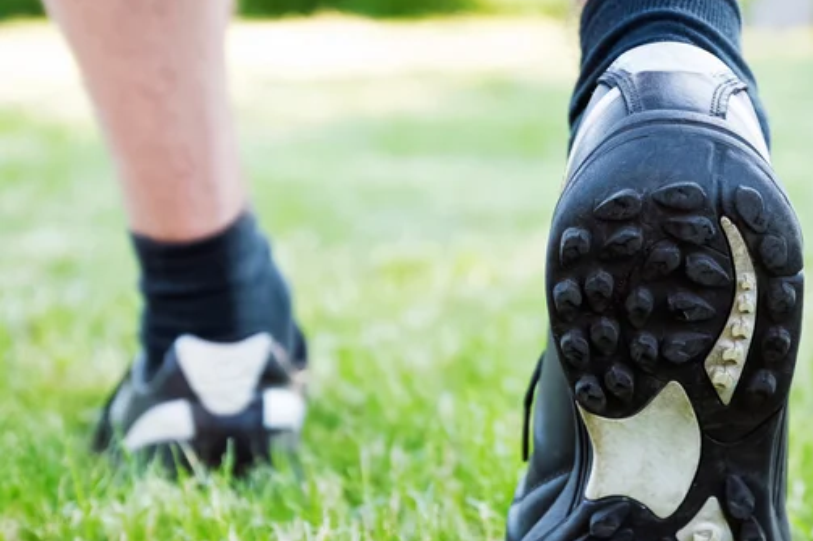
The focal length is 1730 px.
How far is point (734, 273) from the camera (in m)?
0.599
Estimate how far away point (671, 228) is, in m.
0.595
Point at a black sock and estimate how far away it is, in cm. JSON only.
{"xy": [658, 20], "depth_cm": 66.2}
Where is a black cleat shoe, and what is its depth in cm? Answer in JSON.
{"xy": [665, 359], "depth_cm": 61.0}
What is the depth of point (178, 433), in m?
0.866
